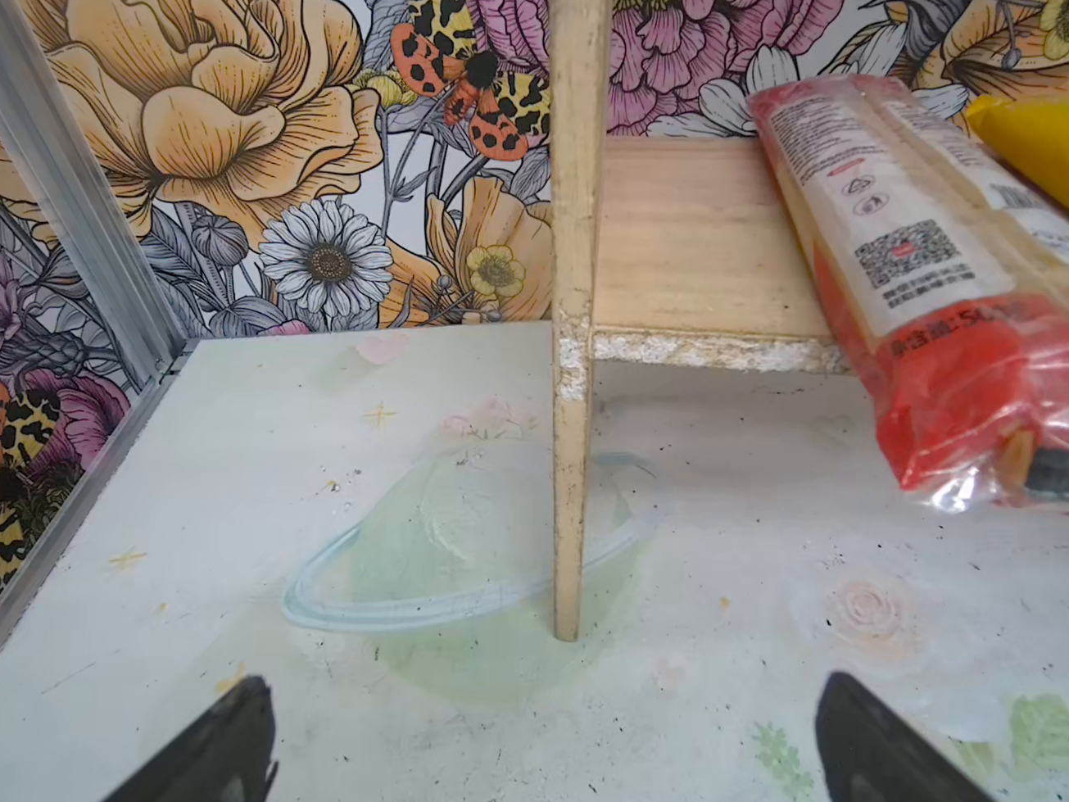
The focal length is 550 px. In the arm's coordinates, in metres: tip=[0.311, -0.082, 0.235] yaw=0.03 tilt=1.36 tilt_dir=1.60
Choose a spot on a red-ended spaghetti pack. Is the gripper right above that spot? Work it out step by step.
Red-ended spaghetti pack: at (1051, 398)
Where the gripper would land: below the image
Gap right in the image ≈ 0.112 m
Gap up in the image ≈ 0.050 m
Image right, in the arm's axes = (cos(yaw), sin(yaw)) = (cos(0.03), sin(0.03)) = (1.000, 0.030)
Image up, in the arm's axes = (-sin(yaw), cos(yaw)) = (-0.030, 1.000)
Move = gap right * image right + gap up * image up = 0.112 * (1.000, 0.030) + 0.050 * (-0.030, 1.000) = (0.111, 0.053) m
New position = tip + move = (0.311, -0.082) + (0.111, 0.053) = (0.422, -0.029) m
Distance to move = sqrt(0.111^2 + 0.053^2) = 0.123 m
Lined up (within 0.02 m)? 0.123 >= 0.02, so no
